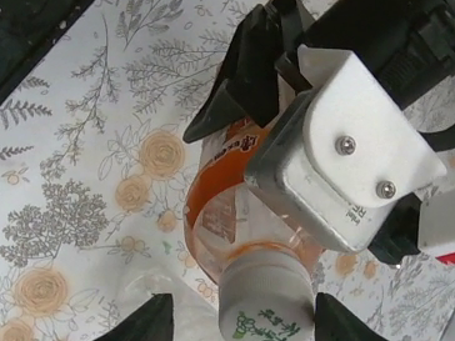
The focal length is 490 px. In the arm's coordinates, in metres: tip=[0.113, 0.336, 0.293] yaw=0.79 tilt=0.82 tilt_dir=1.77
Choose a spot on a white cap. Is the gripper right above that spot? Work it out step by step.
White cap: at (265, 286)
Going straight down, the gripper lands at: (243, 304)
Offset right in the picture: about 0.006 m
Offset up in the picture: about 0.006 m
Picture right, in the arm's axes = (cos(yaw), sin(yaw)) = (cos(0.79), sin(0.79)) = (0.704, 0.710)
Picture up, in the arm's axes = (-sin(yaw), cos(yaw)) = (-0.710, 0.704)
Move = offset right * picture right + offset up * picture up = 0.006 * (0.704, 0.710) + 0.006 * (-0.710, 0.704) = (0.000, 0.008) m
New position = tip + move = (0.113, 0.336) + (0.000, 0.008) = (0.113, 0.344) m
Length of the move = sqrt(0.000^2 + 0.008^2) = 0.008 m
Lined up (within 0.02 m)? 0.008 < 0.02, so yes
